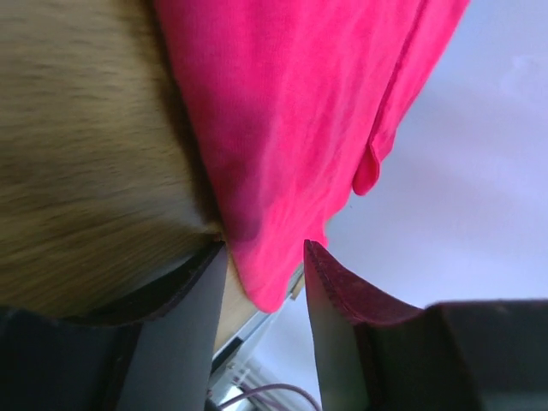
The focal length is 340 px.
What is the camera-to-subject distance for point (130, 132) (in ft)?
0.234

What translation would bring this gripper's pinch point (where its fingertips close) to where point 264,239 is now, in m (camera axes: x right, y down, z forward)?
(0.000, -0.002, 0.021)

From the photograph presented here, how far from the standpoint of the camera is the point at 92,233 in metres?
0.079

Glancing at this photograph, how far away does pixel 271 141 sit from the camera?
0.388 feet

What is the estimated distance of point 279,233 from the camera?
19.6 cm

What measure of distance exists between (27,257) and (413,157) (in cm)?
45.4

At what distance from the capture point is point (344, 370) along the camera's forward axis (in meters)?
0.064

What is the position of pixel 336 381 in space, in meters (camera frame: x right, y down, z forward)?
(0.013, 0.037, 0.072)

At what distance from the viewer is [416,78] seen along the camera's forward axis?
269mm

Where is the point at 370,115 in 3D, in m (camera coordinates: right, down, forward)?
(0.071, -0.072, 0.251)

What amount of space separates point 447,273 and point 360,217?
0.146 meters

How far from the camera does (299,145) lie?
0.519 feet

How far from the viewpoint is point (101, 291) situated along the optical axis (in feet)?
0.317

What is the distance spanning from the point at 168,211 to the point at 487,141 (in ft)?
1.415

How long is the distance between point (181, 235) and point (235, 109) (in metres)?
0.052

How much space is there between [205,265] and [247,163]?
0.037 m

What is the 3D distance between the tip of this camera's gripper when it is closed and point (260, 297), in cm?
9.3

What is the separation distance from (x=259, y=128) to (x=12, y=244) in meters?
0.070

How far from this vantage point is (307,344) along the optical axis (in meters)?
0.624

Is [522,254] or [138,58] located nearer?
[138,58]

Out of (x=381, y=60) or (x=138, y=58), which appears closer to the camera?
(x=138, y=58)

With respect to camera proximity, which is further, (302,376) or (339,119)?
(302,376)

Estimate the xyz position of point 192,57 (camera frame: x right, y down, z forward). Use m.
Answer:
(-0.019, -0.034, 0.073)

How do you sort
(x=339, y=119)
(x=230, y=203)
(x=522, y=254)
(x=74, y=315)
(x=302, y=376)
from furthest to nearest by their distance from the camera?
(x=302, y=376) → (x=522, y=254) → (x=339, y=119) → (x=230, y=203) → (x=74, y=315)

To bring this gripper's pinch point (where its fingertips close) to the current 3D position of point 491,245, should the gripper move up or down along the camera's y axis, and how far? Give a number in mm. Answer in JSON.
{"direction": "down", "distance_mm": 30}

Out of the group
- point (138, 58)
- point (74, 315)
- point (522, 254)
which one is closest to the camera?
point (138, 58)

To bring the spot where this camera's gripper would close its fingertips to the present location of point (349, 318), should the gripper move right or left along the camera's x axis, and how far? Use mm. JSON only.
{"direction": "right", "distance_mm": 20}
